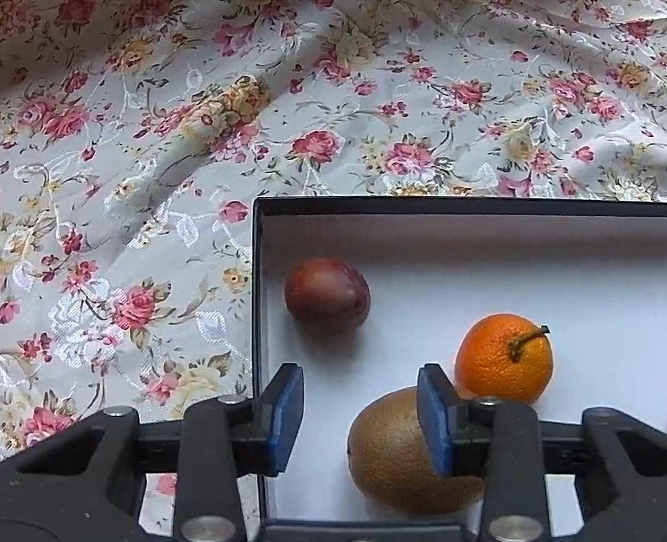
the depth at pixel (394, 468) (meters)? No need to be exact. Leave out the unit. 0.17
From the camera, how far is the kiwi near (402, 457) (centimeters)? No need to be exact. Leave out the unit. 17
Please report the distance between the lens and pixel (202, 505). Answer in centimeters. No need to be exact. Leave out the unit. 7
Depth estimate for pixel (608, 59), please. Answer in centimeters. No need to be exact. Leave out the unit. 34
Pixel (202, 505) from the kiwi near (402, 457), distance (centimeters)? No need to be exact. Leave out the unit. 12
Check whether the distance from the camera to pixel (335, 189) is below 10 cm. Nope.
